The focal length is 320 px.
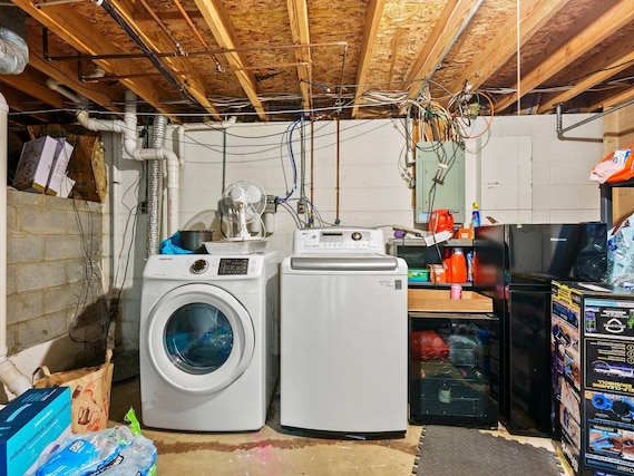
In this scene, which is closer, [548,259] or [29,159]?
[548,259]

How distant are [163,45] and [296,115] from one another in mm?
1215

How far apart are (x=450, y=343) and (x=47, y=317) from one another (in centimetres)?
277

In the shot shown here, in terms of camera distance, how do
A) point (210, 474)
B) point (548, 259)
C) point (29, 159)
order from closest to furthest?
point (210, 474) < point (548, 259) < point (29, 159)

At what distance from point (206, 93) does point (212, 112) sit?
15cm

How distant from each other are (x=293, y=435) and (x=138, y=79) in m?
2.57

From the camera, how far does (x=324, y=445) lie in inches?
69.5

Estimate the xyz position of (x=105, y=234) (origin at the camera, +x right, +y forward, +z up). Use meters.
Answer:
(-1.92, 2.79, 0.03)

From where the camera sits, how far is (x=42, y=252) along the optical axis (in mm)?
2157

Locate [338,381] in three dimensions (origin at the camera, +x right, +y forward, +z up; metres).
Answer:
(0.11, 1.76, -0.79)

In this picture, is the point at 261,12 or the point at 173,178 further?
the point at 173,178

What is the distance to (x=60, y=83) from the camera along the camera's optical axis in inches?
85.4

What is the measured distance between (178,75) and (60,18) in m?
0.67

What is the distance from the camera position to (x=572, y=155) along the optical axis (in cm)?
276

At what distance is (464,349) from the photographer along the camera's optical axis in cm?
205

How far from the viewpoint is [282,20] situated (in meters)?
1.80

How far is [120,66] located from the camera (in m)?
2.06

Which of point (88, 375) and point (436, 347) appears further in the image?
point (436, 347)

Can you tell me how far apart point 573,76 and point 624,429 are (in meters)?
2.35

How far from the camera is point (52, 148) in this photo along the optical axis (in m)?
2.30

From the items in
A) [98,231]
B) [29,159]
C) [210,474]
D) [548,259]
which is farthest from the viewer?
[98,231]

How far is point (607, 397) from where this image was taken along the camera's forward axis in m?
1.55

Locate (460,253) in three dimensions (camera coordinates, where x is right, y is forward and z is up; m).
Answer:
(1.07, 2.46, -0.12)
